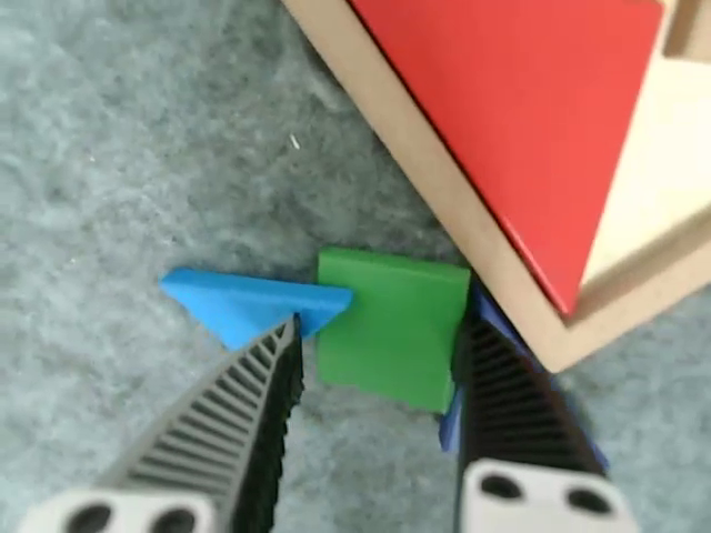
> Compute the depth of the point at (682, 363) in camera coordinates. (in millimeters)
129
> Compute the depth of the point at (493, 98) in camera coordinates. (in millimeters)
96
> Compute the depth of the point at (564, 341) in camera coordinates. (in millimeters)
117
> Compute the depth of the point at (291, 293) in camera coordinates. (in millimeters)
112
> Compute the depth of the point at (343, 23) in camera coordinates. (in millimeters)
90
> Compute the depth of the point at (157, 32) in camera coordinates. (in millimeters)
99
